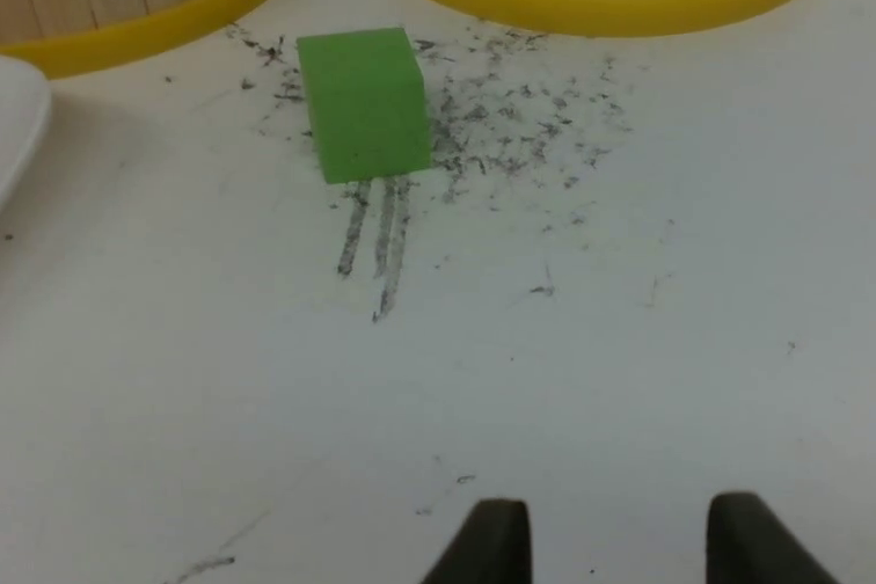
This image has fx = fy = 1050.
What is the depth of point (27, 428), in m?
0.27
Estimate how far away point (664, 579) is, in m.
0.24
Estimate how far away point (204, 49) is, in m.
0.40
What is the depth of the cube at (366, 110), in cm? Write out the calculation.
Physical span ≈ 4.7 cm
Edges: (356, 31), (376, 177)
Span in pixels = sqrt((376 - 356)^2 + (177 - 31)^2) = 147 px
Distance = focal length * physical span / span in pixels = 1050 * 4.7 / 147 = 33.6 cm
